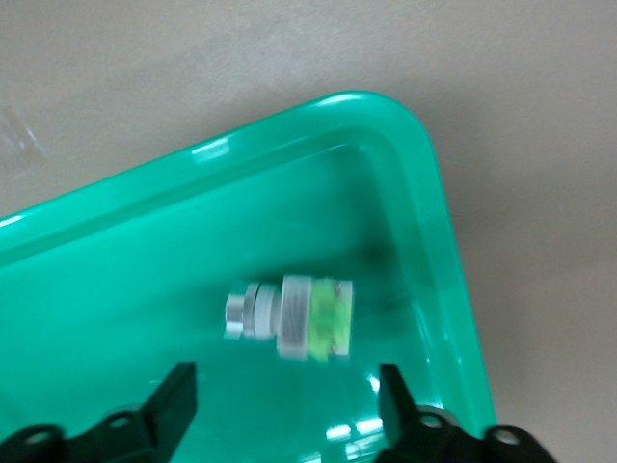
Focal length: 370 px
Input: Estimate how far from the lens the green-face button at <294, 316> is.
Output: Estimated at 18.6 centimeters.
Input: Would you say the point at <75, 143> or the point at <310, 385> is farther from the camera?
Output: The point at <310, 385> is further away.
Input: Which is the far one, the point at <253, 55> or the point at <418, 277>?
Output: It's the point at <418, 277>.
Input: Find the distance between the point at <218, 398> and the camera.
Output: The camera is 24.7 centimeters from the point at <218, 398>.
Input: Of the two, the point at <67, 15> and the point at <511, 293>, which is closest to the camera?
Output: The point at <67, 15>, by the look of it.
